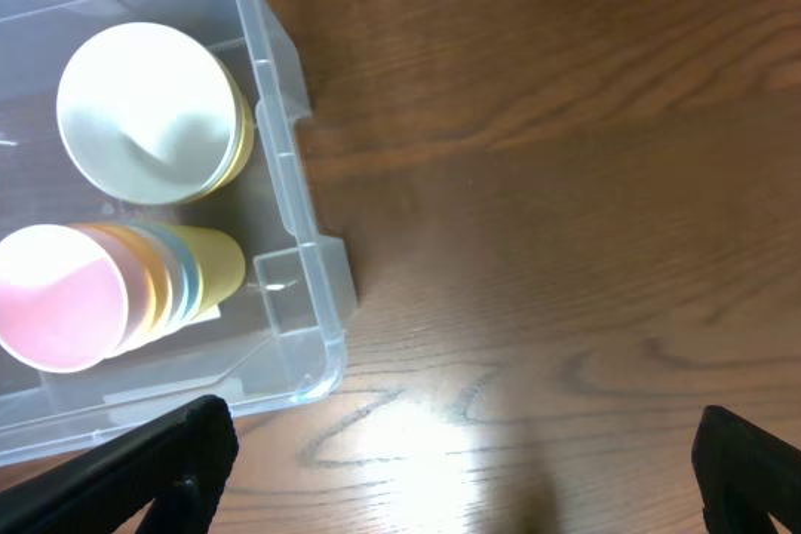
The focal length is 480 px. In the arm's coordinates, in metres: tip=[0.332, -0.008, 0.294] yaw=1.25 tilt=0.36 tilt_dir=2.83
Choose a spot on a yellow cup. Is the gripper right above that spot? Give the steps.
Yellow cup: at (215, 249)
Where the gripper would land: (460, 281)
Error right in the image ≈ -0.177 m
Error up in the image ≈ 0.028 m
Image right, in the arm's axes = (cos(yaw), sin(yaw)) = (cos(1.25), sin(1.25)) = (0.315, 0.949)
Image up, in the arm's axes = (-sin(yaw), cos(yaw)) = (-0.949, 0.315)
Move = error right × image right + error up × image up = -0.177 × (0.315, 0.949) + 0.028 × (-0.949, 0.315) = (-0.082, -0.159) m
Target = tip + move = (0.332, -0.008) + (-0.082, -0.159) = (0.250, -0.167) m
Distance to move = √((-0.082)² + (-0.159)²) = 0.179 m
Lined up (within 0.02 m)? 0.179 ≥ 0.02, so no
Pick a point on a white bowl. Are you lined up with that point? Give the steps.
White bowl: at (146, 98)
Where the gripper would land: (460, 281)
Error right in the image ≈ -0.236 m
Error up in the image ≈ 0.140 m
Image right, in the arm's axes = (cos(yaw), sin(yaw)) = (cos(1.25), sin(1.25)) = (0.315, 0.949)
Image up, in the arm's axes = (-sin(yaw), cos(yaw)) = (-0.949, 0.315)
Move = error right × image right + error up × image up = -0.236 × (0.315, 0.949) + 0.140 × (-0.949, 0.315) = (-0.207, -0.180) m
Target = tip + move = (0.332, -0.008) + (-0.207, -0.180) = (0.125, -0.188) m
Distance to move = √((-0.207)² + (-0.180)²) = 0.274 m
Lined up (within 0.02 m)? 0.274 ≥ 0.02, so no
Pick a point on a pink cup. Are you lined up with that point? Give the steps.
Pink cup: at (57, 298)
Where the gripper would land: (460, 281)
Error right in the image ≈ -0.206 m
Error up in the image ≈ 0.006 m, after correcting for the viewing angle (in raw pixels, the point is below the landing spot)
Image right, in the arm's axes = (cos(yaw), sin(yaw)) = (cos(1.25), sin(1.25)) = (0.315, 0.949)
Image up, in the arm's axes = (-sin(yaw), cos(yaw)) = (-0.949, 0.315)
Move = error right × image right + error up × image up = -0.206 × (0.315, 0.949) + 0.006 × (-0.949, 0.315) = (-0.071, -0.194) m
Target = tip + move = (0.332, -0.008) + (-0.071, -0.194) = (0.261, -0.202) m
Distance to move = √((-0.071)² + (-0.194)²) = 0.207 m
Lined up (within 0.02 m)? 0.207 ≥ 0.02, so no
